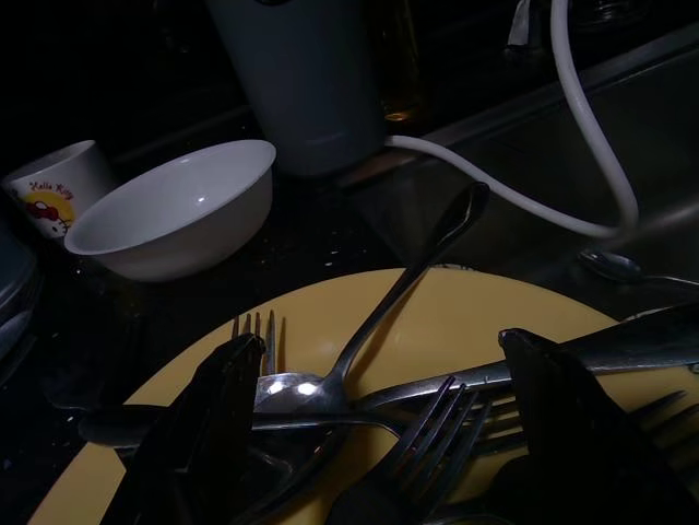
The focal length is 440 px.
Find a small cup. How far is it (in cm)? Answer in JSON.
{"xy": [57, 186], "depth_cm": 35.4}
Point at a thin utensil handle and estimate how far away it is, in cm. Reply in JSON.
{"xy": [464, 210], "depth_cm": 20.9}
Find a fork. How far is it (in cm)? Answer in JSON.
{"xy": [413, 478], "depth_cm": 11.5}
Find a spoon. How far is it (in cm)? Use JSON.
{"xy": [615, 267], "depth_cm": 47.2}
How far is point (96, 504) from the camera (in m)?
0.149
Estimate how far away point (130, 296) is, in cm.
28.6
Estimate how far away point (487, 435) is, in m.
0.132
